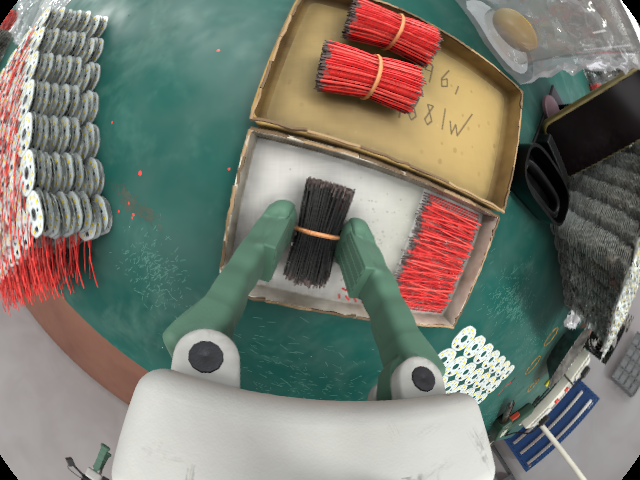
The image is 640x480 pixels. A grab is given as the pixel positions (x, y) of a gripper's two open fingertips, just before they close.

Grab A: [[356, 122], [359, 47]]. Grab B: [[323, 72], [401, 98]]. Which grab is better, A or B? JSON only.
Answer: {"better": "A", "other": "too_narrow"}

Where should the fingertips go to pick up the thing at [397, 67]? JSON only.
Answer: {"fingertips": [[330, 37], [398, 139]]}

